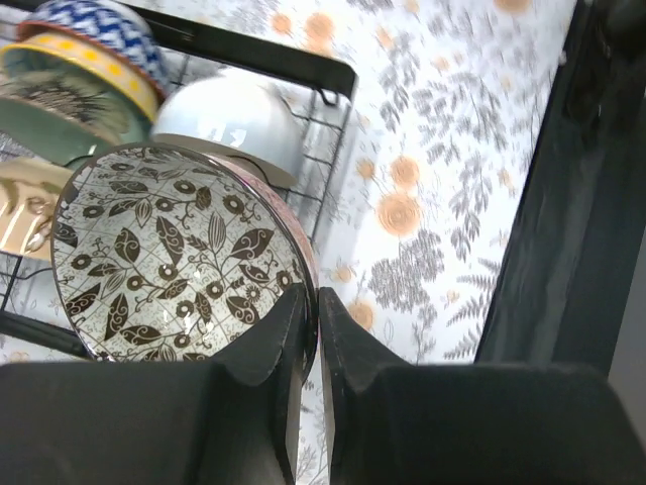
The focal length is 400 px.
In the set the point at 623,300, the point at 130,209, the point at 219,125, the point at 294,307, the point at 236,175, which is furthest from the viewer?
the point at 623,300

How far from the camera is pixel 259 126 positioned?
266 millimetres

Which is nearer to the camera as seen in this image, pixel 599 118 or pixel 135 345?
pixel 135 345

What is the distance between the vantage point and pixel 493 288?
37.3 cm

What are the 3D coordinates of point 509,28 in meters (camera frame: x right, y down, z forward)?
(0.199, -0.223, 0.402)

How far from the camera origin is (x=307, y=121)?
38.9cm

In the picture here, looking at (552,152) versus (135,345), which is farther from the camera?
(552,152)

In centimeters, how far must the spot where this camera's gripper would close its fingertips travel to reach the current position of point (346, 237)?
23.1

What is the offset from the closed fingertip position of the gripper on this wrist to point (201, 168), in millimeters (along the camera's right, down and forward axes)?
(-42, -48, 1)

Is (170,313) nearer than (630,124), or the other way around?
(170,313)

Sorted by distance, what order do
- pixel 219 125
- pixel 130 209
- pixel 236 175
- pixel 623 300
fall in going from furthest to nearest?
pixel 623 300 > pixel 219 125 > pixel 130 209 > pixel 236 175

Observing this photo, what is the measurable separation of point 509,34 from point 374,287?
0.963 feet

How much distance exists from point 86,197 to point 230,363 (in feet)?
0.352

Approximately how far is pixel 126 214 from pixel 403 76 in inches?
12.82

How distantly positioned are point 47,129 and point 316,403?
1.004ft

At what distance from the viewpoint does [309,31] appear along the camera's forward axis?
0.399 m

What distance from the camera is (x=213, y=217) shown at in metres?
0.169

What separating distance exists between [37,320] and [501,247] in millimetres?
425

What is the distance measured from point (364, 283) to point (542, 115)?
0.807ft

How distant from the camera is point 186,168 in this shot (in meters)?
0.150

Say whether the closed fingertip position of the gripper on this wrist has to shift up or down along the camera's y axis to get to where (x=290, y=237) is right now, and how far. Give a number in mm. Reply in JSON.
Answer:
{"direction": "up", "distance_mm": 21}

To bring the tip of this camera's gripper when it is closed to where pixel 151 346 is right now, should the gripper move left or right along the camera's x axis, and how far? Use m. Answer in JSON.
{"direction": "left", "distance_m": 0.069}

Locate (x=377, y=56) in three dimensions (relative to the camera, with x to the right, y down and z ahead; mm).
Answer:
(62, -192, 397)

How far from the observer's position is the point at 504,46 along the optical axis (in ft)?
1.311

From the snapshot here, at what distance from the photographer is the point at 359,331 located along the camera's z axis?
0.319 ft

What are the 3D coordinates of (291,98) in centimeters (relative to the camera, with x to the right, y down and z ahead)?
(-2.4, -14.6, 39.1)

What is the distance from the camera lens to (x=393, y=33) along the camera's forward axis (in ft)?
1.312
